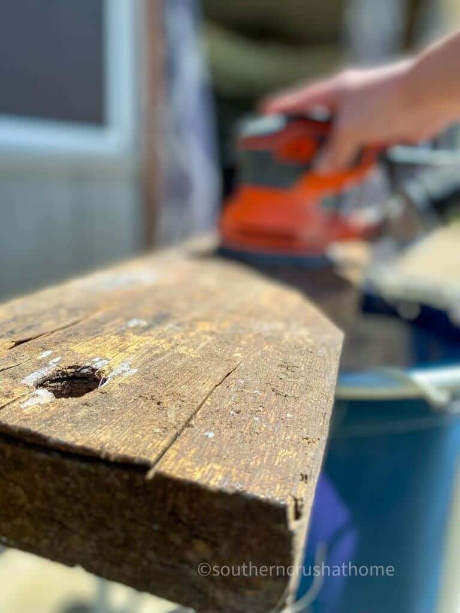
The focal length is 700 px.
### Compute the depth of the knot hole in wood in camera coordinates. Use cm. Just the number.
34.7

### does the orange power sander at (288, 194) exceed 100cm in distance from the camera
Reply YES or NO.
NO.

### What's the camera's distance to point (406, 316)? Use cm. Just the number.
58.2

### Say the depth of point (252, 439). Use cm. Just the number.
31.6

### how far between point (428, 420) and the knot hole in wood at (72, 381)
Use cm. Just the number.
26.0

